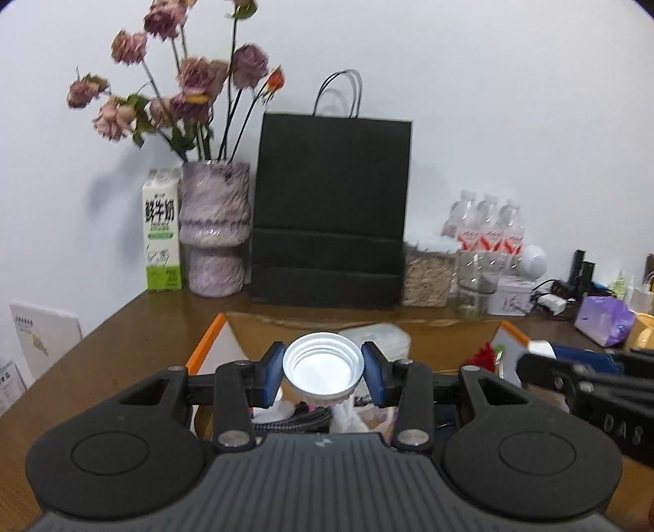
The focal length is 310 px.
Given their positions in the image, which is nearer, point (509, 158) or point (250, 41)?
point (250, 41)

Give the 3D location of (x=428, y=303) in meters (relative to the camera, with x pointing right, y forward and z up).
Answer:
(0.197, 0.555, -0.056)

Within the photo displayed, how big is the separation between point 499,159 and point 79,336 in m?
1.233

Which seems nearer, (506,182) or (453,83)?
(453,83)

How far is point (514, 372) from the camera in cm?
28.4

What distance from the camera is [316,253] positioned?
1.700 ft

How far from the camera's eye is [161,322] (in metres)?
0.426

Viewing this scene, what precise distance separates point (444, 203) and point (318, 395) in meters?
0.586

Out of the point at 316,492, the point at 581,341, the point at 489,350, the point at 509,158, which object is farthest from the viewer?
the point at 509,158

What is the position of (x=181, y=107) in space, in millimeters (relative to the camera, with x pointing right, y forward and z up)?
(-207, 359, 239)

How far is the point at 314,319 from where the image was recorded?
1.604 ft

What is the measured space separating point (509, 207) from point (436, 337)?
0.447m

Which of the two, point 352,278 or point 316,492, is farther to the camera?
point 352,278

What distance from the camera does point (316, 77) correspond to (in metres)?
0.530

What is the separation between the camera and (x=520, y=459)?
4.4 cm

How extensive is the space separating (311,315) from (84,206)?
2.118 ft

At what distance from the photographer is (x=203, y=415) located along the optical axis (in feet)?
0.652

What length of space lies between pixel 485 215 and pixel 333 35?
507 millimetres

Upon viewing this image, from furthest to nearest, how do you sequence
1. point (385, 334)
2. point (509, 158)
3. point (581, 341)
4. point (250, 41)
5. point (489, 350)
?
1. point (509, 158)
2. point (250, 41)
3. point (581, 341)
4. point (489, 350)
5. point (385, 334)

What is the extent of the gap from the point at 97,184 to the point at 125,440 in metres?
0.783

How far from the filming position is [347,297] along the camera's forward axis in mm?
534

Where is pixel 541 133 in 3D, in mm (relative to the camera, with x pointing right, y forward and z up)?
(537, 552, 347)

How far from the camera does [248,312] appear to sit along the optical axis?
1.625ft
